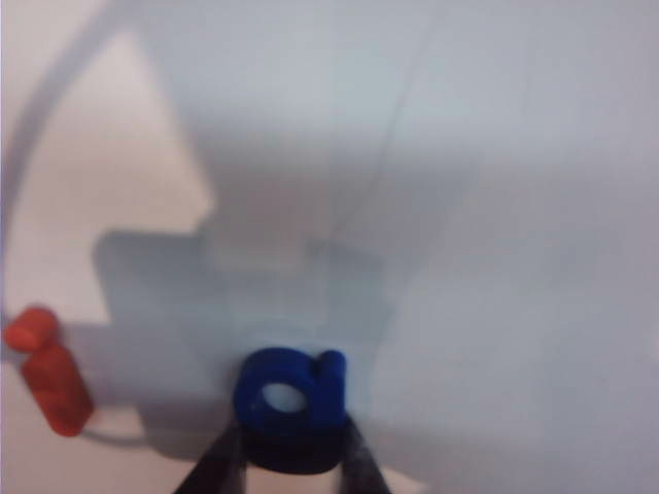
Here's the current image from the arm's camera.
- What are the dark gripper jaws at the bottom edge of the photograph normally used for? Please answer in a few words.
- Grasping and holding objects
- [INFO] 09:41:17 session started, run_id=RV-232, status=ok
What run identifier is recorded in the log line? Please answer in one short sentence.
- The recorded run identifier is RV-232.
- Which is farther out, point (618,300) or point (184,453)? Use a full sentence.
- In this photo, of point (618,300) and point (184,453), the more distant one is point (184,453).
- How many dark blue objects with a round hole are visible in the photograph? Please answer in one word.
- One
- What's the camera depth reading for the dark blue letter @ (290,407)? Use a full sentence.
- The distance between the lens and the dark blue letter @ (290,407) is 9.8 cm.
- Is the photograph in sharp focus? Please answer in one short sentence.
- No, the photograph is noticeably blurred.
